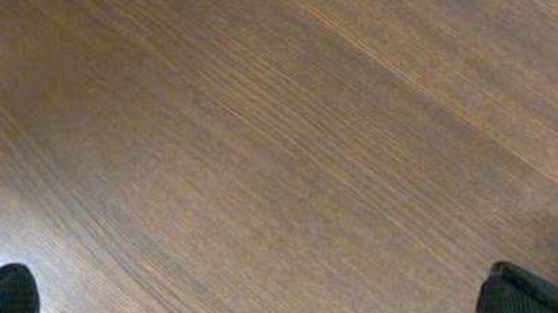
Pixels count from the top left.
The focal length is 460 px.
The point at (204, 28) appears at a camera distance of 16 inches.
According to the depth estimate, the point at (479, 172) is 15 inches from the camera.
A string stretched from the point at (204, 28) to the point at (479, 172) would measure 10 inches.
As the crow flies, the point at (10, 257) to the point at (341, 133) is 12 inches.
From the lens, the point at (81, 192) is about 16 inches away.
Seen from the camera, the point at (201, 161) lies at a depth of 15 inches.
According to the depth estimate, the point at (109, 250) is 15 inches from the camera.
